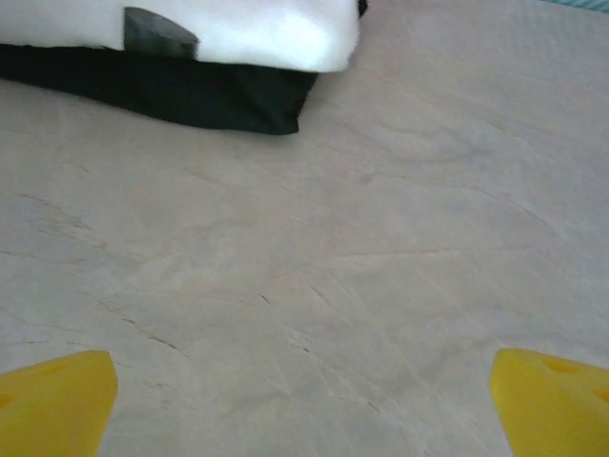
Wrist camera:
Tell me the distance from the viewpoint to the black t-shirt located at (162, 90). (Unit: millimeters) Around 202 mm.
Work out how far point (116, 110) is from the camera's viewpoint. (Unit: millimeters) Around 215 mm.
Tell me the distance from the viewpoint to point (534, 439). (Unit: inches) Around 3.1 in.
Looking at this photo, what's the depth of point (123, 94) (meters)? Around 0.207 m.
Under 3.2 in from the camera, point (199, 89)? No.
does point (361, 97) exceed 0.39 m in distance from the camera No.
